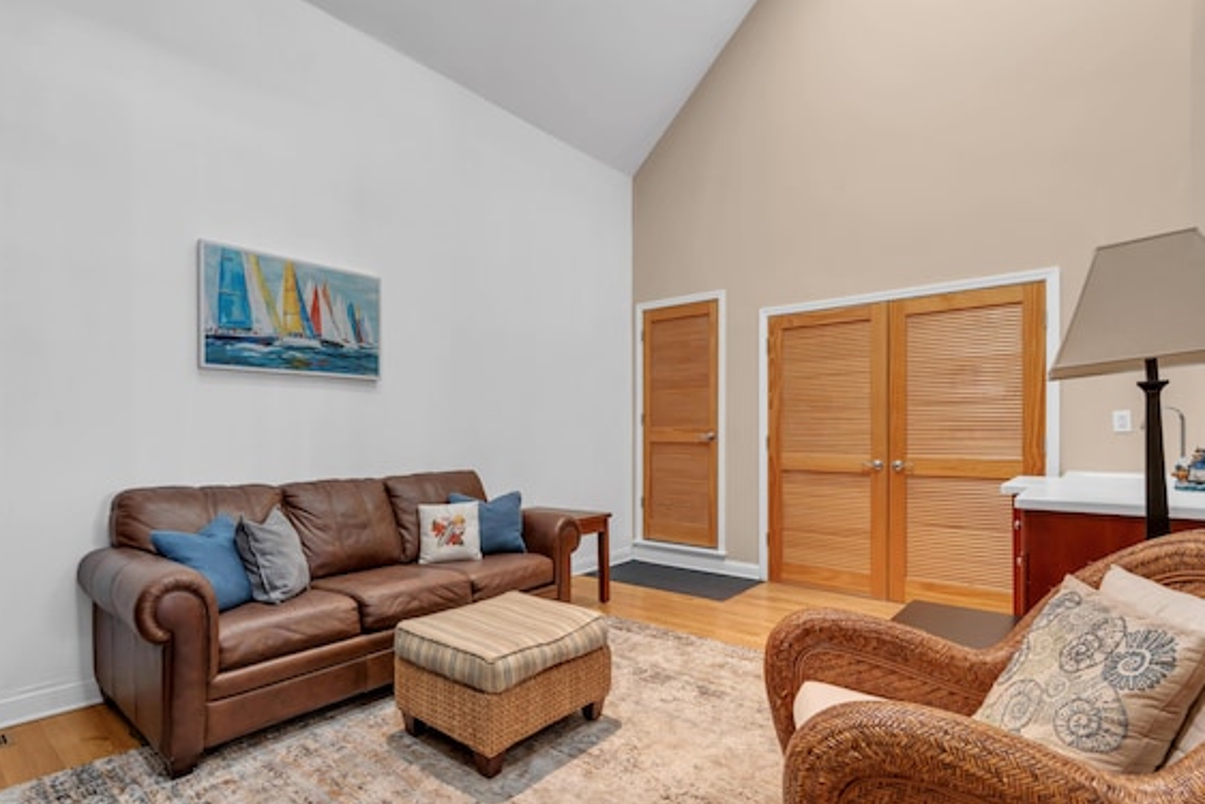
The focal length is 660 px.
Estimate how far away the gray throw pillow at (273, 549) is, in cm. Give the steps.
Opposite edges: (248, 518), (277, 604)
Actual span ≈ 37.0 cm
Apparent span = √((277 - 248)² + (604 - 518)²) = 91 px
Distance from the camera = focal length · actual span / apparent span = 660 · 37.0 / 91 = 268.4 cm
